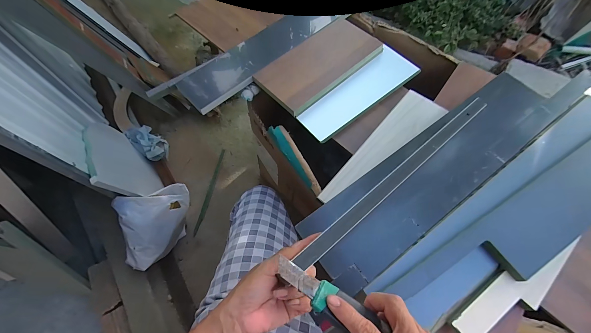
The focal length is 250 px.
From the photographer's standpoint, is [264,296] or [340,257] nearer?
[264,296]

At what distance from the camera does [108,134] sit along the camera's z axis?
0.912 meters

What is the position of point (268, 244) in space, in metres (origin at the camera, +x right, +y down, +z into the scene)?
(-0.051, 0.144, 0.469)

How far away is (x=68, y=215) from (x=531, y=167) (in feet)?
4.774

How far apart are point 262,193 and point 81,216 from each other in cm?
97.0

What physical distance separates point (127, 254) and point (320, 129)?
0.749 m

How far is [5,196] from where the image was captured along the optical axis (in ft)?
2.697

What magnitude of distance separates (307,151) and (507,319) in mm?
865

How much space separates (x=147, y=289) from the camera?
0.805 meters

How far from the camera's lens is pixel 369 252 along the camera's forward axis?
0.376m

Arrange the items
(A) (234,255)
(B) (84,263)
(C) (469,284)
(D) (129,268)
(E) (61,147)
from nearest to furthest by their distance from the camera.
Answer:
1. (C) (469,284)
2. (A) (234,255)
3. (E) (61,147)
4. (D) (129,268)
5. (B) (84,263)

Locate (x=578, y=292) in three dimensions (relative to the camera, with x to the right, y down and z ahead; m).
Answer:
(0.421, 0.187, 0.378)

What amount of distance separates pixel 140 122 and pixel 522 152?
1.299 m

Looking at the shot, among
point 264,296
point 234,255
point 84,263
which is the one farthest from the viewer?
point 84,263

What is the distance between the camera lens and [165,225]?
80.5 cm

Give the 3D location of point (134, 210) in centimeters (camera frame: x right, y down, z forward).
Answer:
(-48.9, 13.2, 77.3)

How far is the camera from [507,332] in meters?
0.354

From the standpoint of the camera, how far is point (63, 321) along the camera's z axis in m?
0.945

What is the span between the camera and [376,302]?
250 millimetres

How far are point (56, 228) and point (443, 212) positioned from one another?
1.300 meters

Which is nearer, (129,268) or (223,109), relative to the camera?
(129,268)

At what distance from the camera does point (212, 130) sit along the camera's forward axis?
1.185 meters

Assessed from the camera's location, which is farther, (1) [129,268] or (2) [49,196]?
(2) [49,196]
